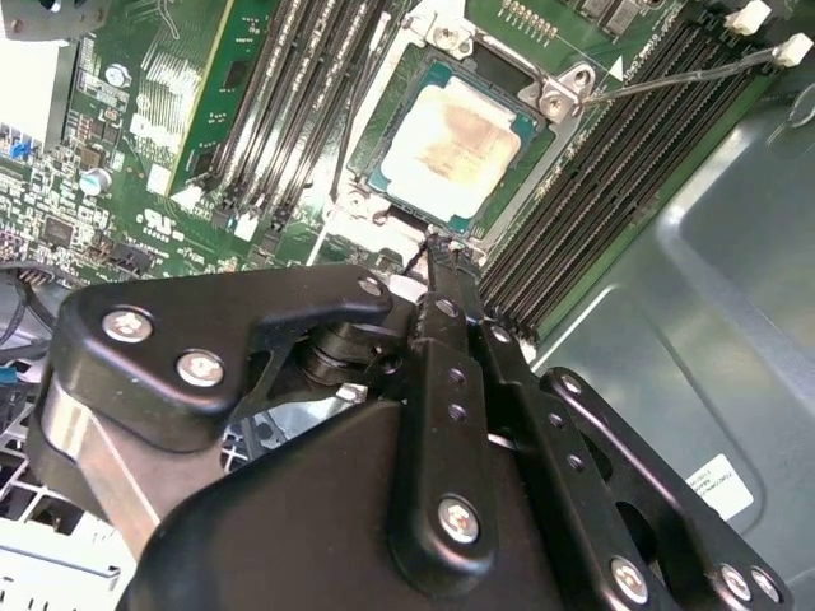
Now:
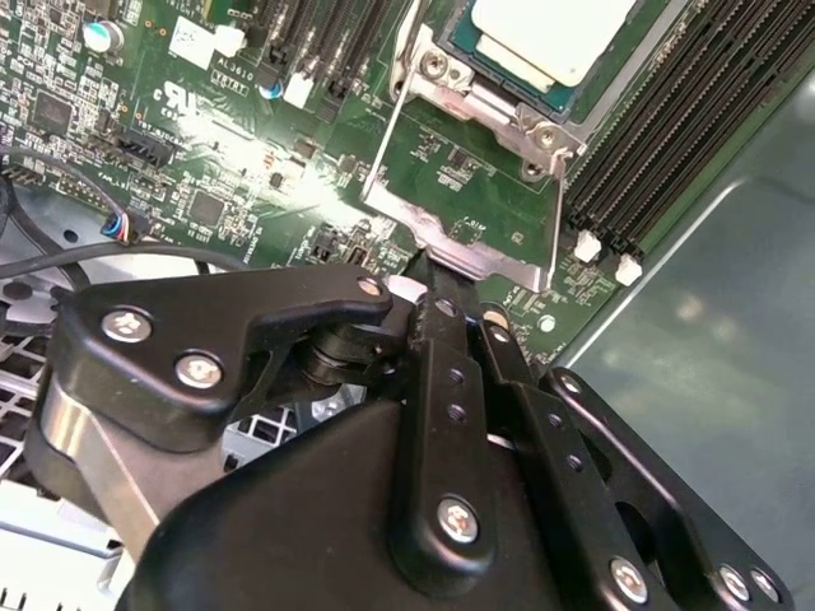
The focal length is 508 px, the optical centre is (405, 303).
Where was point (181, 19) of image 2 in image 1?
[155, 166]
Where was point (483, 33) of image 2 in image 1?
[390, 181]
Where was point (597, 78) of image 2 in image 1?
[493, 205]
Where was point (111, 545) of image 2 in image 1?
[111, 568]
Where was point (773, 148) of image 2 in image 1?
[637, 262]
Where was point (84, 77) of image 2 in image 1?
[82, 206]
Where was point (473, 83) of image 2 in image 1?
[388, 213]
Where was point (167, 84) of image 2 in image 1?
[146, 211]
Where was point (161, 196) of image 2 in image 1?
hidden
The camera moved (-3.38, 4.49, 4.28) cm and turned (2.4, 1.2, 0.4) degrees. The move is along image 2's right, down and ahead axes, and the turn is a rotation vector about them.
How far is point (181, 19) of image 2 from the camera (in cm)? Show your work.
Match in image 1: (155, 166)
Lens distortion: small
With the camera's turn undone = (155, 166) rotated by (-2.4, -1.2, -0.4) degrees = (143, 189)
Parallax in y = 189 - 19 = 170 px
Pixels from centre = 189 - 303 = -114 px
Depth = (focal length · move down - pixels from centre · move ahead) / parallax = (508 · 4.49 - (-114) · 4.28) / 170 = (2280.92 - (-487.92)) / 170 = 2768.84 / 170 = 16.3 cm
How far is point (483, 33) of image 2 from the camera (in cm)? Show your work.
Match in image 1: (390, 181)
Lens distortion: small
With the camera's turn undone = (390, 181) rotated by (-2.4, -1.2, -0.4) degrees = (379, 203)
Parallax in y = 203 - 33 = 170 px
Pixels from centre = 203 - 303 = -100 px
Depth = (focal length · move down - pixels from centre · move ahead) / parallax = (508 · 4.49 - (-100) · 4.28) / 170 = (2280.92 - (-428)) / 170 = 2708.92 / 170 = 15.9 cm
